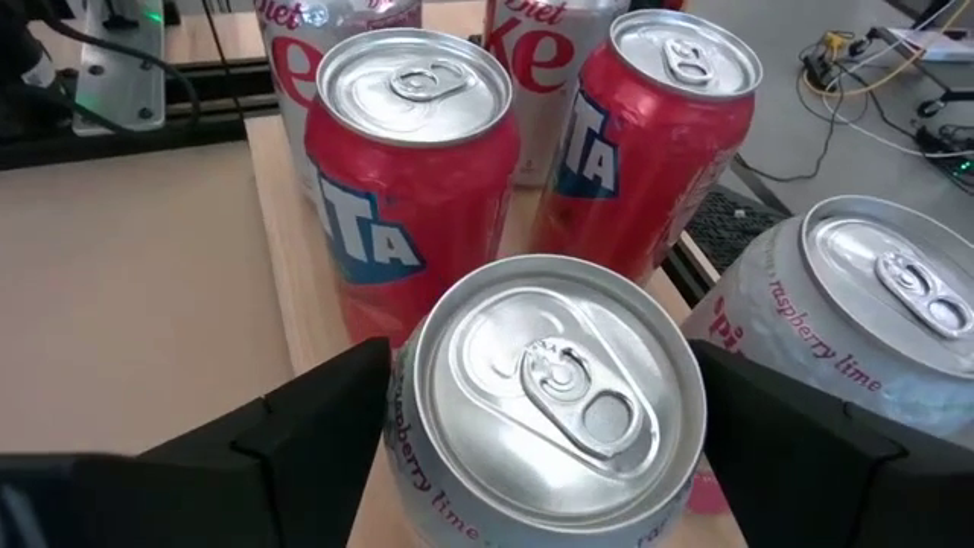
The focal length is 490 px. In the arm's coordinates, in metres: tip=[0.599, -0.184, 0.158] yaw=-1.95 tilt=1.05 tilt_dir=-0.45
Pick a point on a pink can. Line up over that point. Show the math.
Pink can: pixel (542, 410)
Going straight down, the gripper lands at: (541, 360)
Gap right in the picture ≈ -0.004 m
Gap up in the picture ≈ -0.019 m
Picture right, in the arm's axes = (cos(yaw), sin(yaw)) = (cos(-1.95), sin(-1.95)) = (-0.370, -0.929)
Picture up, in the arm's axes = (-sin(yaw), cos(yaw)) = (0.929, -0.370)
Move = gap right · picture right + gap up · picture up = -0.004 · (-0.370, -0.929) + (-0.019) · (0.929, -0.370) = (-0.016, 0.011) m
Goal = tip + move = (0.599, -0.184) + (-0.016, 0.011) = (0.583, -0.173) m
Length of the move = √((-0.016)² + 0.011²) = 0.019 m
Lined up before the move (within 0.02 m)? 0.019 < 0.02, so yes
